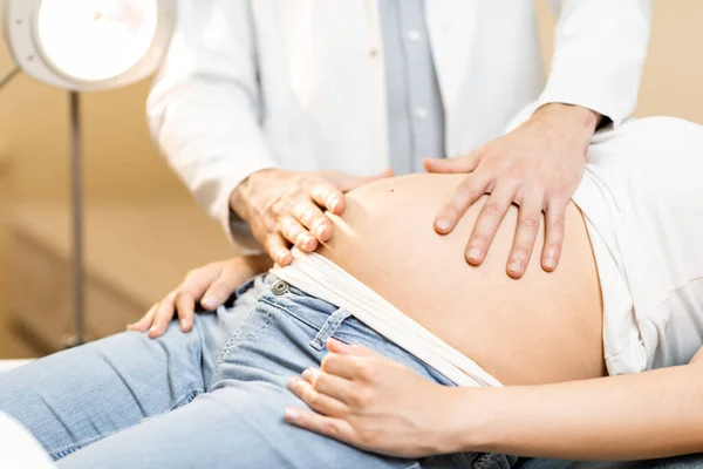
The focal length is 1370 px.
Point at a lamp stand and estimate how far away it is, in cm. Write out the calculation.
Position in the image: (77, 218)
Edges: (75, 92), (77, 345)
Size in the image = sqrt((77 - 75)^2 + (345 - 92)^2) = 253 px
Actual size: about 34.0 cm
Depth = focal length * actual size / size in the image = 1370 * 34.0 / 253 = 184.1 cm
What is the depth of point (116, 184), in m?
2.50
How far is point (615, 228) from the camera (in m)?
1.25
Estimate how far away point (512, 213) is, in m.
1.30
